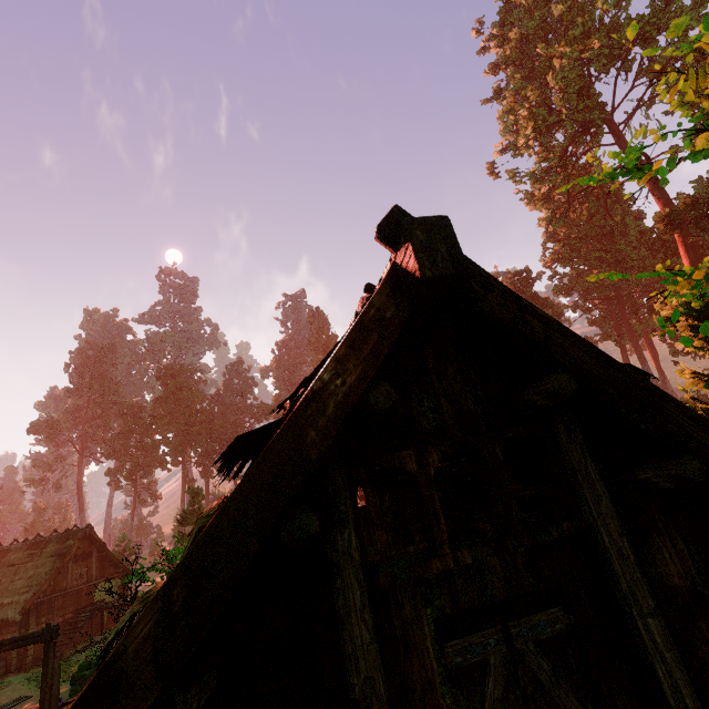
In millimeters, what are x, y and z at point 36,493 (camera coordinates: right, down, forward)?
(-67888, 29635, 75562)

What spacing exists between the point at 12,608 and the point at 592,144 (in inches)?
2492

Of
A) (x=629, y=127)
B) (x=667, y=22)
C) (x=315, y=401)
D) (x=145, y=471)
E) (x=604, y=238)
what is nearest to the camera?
(x=315, y=401)

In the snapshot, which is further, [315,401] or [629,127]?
[629,127]

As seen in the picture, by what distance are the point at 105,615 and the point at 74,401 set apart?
59296mm

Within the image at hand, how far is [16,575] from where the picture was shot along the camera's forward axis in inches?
1037

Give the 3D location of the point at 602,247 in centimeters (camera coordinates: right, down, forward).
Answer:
(2925, -1263, 4188)

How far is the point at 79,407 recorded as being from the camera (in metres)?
58.8

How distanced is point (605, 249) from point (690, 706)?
160 ft

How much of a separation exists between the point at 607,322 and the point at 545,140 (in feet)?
86.1

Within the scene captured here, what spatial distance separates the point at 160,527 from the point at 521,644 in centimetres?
8047

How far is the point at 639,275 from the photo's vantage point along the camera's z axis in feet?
13.2

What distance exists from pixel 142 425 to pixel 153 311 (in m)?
32.4

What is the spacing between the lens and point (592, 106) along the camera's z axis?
99.8 feet

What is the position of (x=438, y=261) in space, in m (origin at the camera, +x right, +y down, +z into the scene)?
(0.61, -0.67, 2.58)

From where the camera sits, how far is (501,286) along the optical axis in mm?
2916

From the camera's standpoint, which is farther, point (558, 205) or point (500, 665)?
point (558, 205)

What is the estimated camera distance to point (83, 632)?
26.5m

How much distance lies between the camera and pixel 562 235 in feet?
147

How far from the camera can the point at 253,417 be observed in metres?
60.4

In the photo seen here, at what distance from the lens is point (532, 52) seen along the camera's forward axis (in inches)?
1439

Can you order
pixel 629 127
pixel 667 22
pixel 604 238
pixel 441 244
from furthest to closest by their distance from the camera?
1. pixel 604 238
2. pixel 629 127
3. pixel 667 22
4. pixel 441 244

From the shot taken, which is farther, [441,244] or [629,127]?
[629,127]
